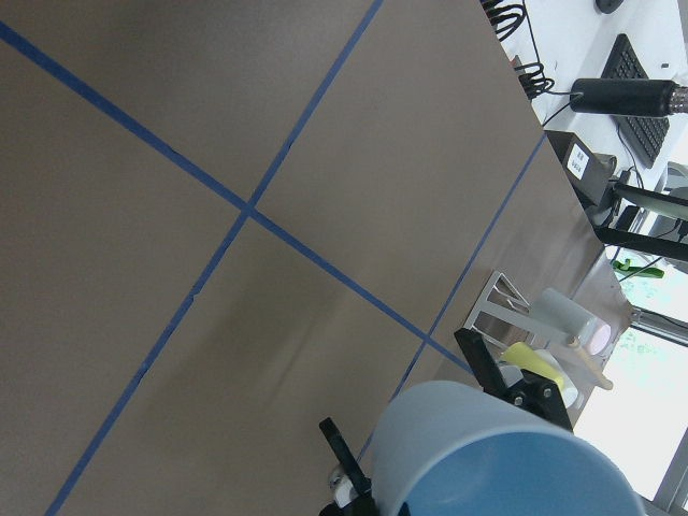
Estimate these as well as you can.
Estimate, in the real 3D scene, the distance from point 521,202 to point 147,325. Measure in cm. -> 63.2 centimeters
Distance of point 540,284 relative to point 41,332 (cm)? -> 84.2 centimeters
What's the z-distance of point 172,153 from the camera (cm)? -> 44.7 centimeters
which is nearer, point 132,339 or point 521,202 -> point 132,339
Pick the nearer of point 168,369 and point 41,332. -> point 41,332
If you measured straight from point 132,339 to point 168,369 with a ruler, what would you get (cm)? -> 5.3 centimeters
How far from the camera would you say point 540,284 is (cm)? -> 97.2 centimeters
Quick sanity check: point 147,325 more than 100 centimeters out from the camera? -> no
